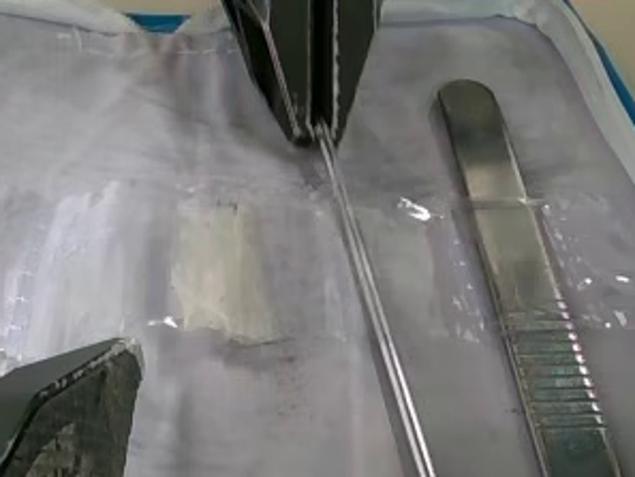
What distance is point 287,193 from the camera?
0.138 m

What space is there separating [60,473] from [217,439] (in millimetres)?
30

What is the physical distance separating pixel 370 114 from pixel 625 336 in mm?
63

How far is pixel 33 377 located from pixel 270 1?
0.257 feet

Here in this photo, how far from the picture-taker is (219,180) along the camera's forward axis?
0.461 feet

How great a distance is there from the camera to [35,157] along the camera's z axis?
146mm

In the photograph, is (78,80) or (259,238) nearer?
(259,238)

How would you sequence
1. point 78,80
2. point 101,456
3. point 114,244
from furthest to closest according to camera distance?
point 78,80 > point 114,244 > point 101,456

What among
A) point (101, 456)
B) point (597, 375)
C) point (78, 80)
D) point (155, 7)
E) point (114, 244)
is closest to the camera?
point (101, 456)

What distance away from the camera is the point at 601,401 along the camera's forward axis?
10.5 centimetres

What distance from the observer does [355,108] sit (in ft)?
0.513

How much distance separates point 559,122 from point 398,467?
0.258 feet

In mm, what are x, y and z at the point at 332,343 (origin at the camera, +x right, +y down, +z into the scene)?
(2, 14, 114)

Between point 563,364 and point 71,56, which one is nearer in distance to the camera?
point 563,364

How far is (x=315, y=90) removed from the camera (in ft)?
0.472

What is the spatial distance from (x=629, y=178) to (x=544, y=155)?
15 mm

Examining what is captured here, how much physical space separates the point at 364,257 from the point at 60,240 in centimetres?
4.6

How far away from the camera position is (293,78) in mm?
139

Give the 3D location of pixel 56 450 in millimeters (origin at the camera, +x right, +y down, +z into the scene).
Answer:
(-23, 19, 74)

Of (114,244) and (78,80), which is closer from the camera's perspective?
(114,244)

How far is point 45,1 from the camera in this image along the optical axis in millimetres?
186

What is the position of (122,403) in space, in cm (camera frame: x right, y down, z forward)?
(-2.2, 1.9, 9.7)

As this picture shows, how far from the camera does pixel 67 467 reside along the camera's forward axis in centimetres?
7.6
